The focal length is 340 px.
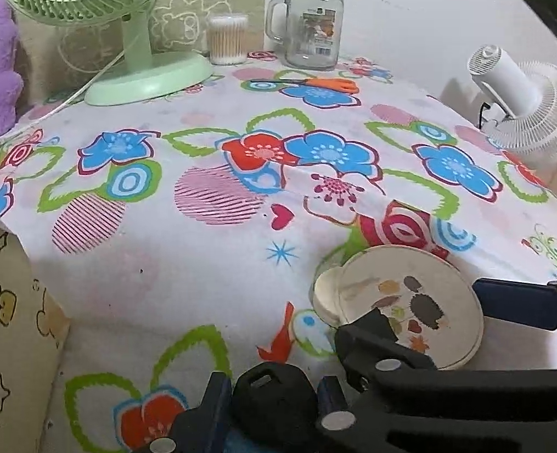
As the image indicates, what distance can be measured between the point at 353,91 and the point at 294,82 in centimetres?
6.9

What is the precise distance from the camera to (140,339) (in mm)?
131

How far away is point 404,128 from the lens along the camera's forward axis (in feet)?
1.00

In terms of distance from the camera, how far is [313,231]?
0.18 meters

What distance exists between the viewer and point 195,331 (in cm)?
13.6

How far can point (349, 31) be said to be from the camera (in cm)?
54.5

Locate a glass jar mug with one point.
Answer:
(313, 22)

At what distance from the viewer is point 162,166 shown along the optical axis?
0.23m

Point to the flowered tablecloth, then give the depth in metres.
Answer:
(168, 264), 0.163 metres

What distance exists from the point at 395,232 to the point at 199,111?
0.719 feet

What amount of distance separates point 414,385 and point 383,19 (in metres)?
0.68

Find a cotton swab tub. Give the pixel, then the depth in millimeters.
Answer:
(227, 40), 427 millimeters

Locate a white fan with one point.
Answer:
(536, 105)

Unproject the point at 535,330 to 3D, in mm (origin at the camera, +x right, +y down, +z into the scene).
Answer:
(144, 49, 141)

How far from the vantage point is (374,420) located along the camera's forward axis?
2.35 inches

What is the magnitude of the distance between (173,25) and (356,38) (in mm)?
325

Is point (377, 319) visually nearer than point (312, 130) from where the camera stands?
Yes

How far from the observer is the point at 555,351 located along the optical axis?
5.16 inches

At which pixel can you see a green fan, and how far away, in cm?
(136, 73), 36.6 cm

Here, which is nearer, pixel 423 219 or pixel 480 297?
pixel 480 297

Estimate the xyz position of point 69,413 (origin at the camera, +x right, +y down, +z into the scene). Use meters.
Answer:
(-0.086, 0.071, 0.102)
